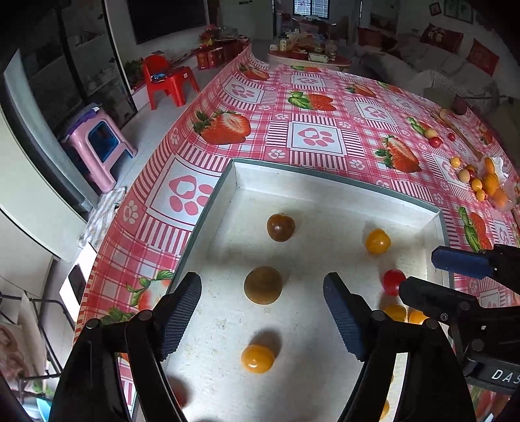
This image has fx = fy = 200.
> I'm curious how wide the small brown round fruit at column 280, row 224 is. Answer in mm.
22 millimeters
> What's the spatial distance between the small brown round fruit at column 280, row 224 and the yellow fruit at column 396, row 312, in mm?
110 millimeters
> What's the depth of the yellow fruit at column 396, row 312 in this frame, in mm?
109 millimeters
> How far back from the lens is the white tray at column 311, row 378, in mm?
105 millimeters
